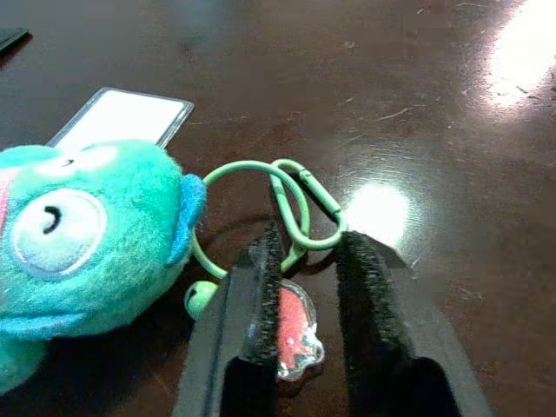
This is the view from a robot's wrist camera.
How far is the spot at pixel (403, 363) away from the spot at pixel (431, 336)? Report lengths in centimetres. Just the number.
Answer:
0.8
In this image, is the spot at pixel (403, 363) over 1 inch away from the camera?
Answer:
Yes
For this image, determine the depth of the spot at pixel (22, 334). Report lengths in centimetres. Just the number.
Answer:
8.5
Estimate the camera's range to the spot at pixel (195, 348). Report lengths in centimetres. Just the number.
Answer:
7.0
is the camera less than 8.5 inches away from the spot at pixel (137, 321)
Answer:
Yes
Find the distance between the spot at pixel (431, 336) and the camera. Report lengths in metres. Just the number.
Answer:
0.068
